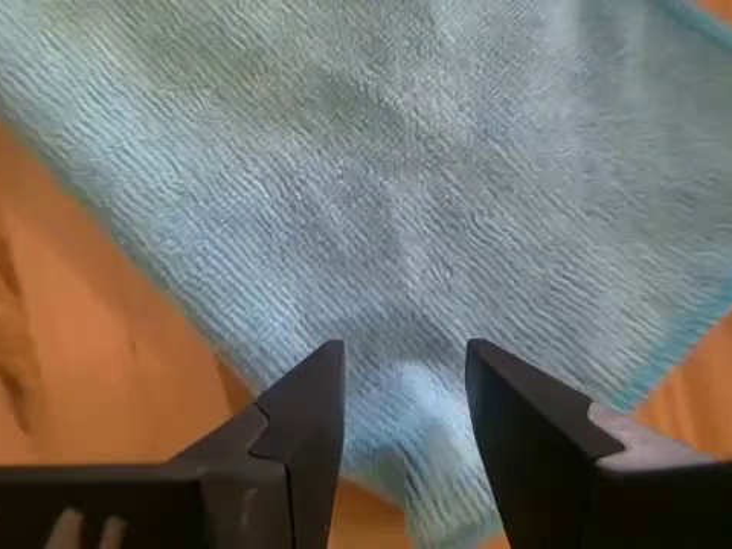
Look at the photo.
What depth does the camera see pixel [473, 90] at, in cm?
13.4

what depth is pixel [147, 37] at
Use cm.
13.2

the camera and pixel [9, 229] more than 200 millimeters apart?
no

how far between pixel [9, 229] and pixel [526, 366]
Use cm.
13.1

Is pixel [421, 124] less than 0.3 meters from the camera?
yes

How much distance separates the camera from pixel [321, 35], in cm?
13.3

